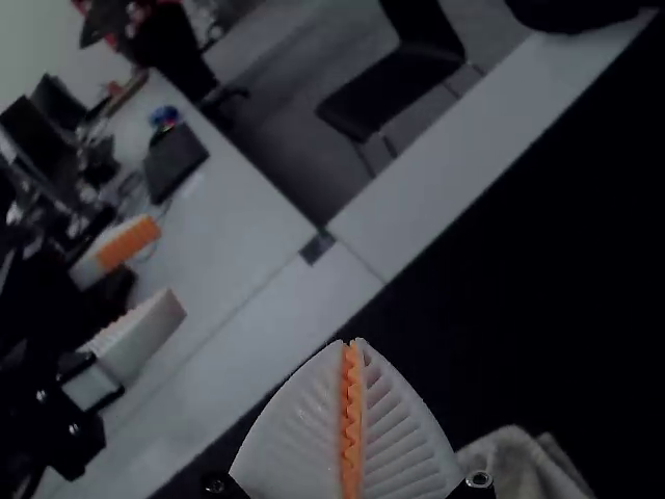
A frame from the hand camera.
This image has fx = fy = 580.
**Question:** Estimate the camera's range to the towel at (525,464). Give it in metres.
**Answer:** 0.353 metres

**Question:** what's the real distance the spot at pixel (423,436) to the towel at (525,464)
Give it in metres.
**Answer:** 0.285 metres

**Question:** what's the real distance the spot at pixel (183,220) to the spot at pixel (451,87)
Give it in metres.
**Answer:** 1.554 metres

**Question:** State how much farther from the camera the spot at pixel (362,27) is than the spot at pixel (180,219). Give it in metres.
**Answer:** 2.529 metres

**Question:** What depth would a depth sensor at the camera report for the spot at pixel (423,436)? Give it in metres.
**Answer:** 0.112 metres

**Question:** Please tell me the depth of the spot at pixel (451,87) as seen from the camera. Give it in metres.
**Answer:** 2.296 metres

